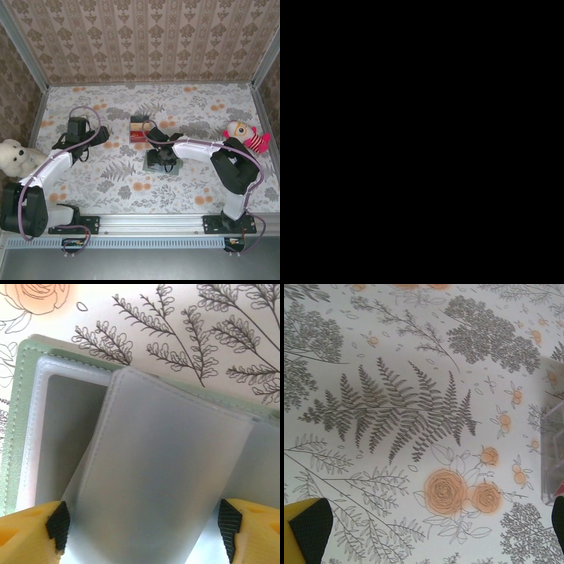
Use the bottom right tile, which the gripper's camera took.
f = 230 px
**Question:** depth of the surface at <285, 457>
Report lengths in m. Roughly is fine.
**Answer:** Looks like 0.18 m.

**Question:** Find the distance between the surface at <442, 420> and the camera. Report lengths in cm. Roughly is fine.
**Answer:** Depth: 22 cm.

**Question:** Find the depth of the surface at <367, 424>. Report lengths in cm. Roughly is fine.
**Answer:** Approximately 20 cm.

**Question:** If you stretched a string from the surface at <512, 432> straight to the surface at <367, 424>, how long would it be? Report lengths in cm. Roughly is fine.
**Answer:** About 15 cm apart.

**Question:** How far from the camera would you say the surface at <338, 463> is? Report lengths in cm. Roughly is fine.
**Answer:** The surface at <338, 463> sits about 19 cm away.

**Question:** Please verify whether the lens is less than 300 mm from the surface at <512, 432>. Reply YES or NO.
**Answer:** YES

